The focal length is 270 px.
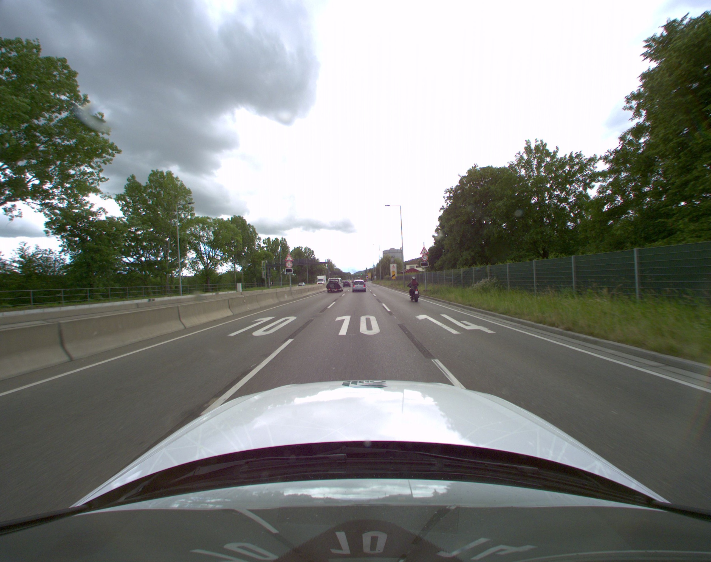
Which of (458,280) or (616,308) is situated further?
(458,280)

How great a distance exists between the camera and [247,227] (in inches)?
2471

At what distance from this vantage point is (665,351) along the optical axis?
4.71 metres

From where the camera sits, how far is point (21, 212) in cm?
2325

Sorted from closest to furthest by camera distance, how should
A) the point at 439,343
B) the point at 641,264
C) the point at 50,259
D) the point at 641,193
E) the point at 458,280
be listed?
the point at 439,343 < the point at 641,264 < the point at 641,193 < the point at 458,280 < the point at 50,259

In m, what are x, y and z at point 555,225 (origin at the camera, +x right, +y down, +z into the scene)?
(19.89, -5.44, 27.07)

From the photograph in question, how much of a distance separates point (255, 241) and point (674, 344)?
69.9 metres

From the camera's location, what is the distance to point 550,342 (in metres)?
6.14

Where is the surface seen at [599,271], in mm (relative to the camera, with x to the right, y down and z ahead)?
(8843, -298, 9833)

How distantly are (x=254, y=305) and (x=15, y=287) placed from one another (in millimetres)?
27969

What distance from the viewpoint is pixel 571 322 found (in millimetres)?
7143

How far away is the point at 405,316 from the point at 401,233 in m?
26.1

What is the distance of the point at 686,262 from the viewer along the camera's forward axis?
7.17 m

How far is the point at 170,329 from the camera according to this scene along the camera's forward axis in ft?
27.2

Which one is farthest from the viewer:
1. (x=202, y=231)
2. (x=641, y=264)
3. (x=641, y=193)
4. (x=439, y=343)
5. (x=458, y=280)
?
(x=202, y=231)

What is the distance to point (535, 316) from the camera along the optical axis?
8.42 meters

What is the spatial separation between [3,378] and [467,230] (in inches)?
1258

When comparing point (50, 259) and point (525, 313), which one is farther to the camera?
point (50, 259)

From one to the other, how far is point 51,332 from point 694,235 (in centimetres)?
1892

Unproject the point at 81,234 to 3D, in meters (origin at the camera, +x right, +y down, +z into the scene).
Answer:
(-28.40, -4.51, 27.11)

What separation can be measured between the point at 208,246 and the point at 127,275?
599 inches

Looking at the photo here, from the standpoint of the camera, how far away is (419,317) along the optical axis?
10.6 meters

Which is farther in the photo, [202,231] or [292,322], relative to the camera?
[202,231]
